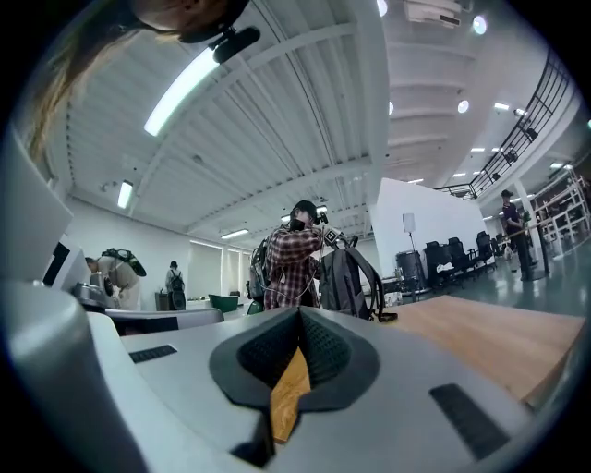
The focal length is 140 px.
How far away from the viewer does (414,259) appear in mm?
2684

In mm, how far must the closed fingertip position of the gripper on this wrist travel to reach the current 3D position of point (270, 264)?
741

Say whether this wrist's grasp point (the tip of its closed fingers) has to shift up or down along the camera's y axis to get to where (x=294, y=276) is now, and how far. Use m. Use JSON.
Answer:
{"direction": "down", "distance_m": 0.179}

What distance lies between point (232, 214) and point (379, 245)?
3.920 metres

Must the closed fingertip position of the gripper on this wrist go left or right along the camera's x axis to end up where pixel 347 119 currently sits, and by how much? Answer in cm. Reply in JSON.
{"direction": "right", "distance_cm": 70.8}

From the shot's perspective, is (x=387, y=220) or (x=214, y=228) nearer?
(x=387, y=220)

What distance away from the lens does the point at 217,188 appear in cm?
261.0

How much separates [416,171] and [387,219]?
5.938 ft

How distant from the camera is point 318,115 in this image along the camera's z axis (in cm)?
152.5

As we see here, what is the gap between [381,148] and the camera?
1.769 meters

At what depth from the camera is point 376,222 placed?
10.821 ft

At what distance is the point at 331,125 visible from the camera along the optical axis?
1688 mm

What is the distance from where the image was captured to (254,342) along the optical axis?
0.061 meters

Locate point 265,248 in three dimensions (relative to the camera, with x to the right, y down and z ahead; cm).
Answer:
(-22.2, 8.0, 91.8)

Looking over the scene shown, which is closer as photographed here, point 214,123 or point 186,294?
point 214,123

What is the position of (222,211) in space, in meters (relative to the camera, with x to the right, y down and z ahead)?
(-1.970, -0.666, 3.309)

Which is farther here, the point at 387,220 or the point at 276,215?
the point at 276,215

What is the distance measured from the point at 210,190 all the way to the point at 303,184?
6.480 ft

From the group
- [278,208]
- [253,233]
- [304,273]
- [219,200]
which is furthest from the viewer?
[253,233]

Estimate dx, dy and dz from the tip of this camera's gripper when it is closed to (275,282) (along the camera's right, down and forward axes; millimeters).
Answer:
(-130, 216, 697)

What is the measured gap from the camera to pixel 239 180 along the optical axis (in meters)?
2.510

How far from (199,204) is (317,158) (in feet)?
9.542

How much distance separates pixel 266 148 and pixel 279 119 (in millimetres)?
508

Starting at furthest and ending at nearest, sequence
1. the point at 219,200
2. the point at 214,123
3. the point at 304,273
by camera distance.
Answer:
the point at 219,200 > the point at 214,123 > the point at 304,273

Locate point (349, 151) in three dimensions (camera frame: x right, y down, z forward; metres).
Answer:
(0.887, -1.501, 2.140)

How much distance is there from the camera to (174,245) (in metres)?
3.381

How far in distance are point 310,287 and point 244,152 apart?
2.196 m
